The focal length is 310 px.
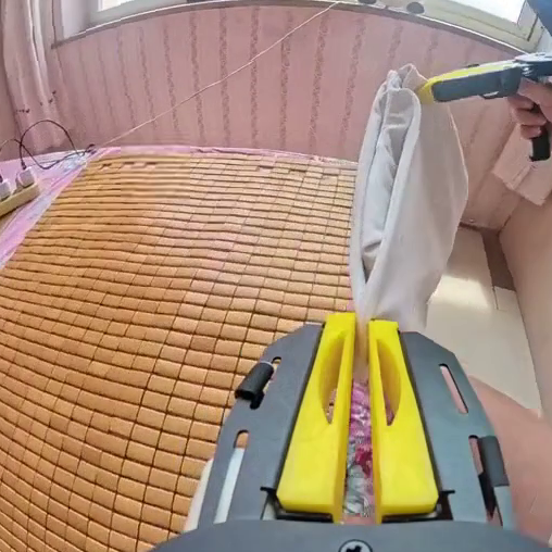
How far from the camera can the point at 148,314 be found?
1.802 feet

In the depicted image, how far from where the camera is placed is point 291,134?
4.116ft

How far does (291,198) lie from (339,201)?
0.396 ft

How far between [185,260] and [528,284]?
145.4 centimetres

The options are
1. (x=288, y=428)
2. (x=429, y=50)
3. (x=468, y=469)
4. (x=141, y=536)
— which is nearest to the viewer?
(x=468, y=469)

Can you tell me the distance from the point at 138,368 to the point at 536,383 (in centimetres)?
138.3

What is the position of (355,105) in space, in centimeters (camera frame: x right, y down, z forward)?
(27.0, -67.1, 108.2)

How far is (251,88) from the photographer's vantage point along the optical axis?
44.49 inches

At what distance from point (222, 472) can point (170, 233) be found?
68.7cm

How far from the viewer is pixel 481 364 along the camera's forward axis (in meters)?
0.98

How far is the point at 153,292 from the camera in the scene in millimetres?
584

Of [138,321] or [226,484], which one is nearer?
[226,484]

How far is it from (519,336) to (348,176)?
1.05 m

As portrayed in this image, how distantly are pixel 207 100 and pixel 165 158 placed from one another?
16.87 inches

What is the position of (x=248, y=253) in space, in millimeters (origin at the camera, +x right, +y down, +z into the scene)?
(-57, -45, 638)

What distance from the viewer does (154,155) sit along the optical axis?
0.99 metres

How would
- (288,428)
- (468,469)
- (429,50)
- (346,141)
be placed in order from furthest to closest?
(346,141) > (429,50) > (288,428) > (468,469)

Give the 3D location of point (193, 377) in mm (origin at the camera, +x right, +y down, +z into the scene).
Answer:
(-134, 152, 465)

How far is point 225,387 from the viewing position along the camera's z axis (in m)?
0.45

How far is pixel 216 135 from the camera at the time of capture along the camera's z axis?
1323 millimetres

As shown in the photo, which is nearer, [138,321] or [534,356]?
[138,321]

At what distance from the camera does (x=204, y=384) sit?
457 mm
